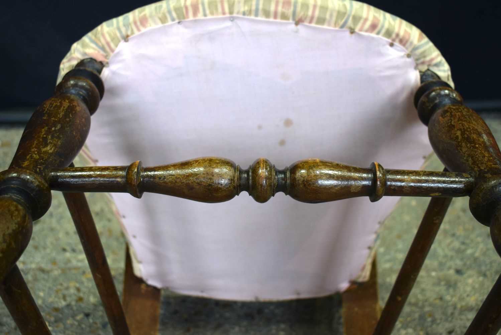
[INFO] camera range gap the spot at [281, 137] over the bulbous turned knob near [262, 180]: 21.3 cm
[INFO] distant one of the spot at [202, 137], the spot at [464, 156]: The spot at [202, 137]
[INFO] the spot at [281, 137] to the bulbous turned knob near [262, 180] straight line: 21.9 cm
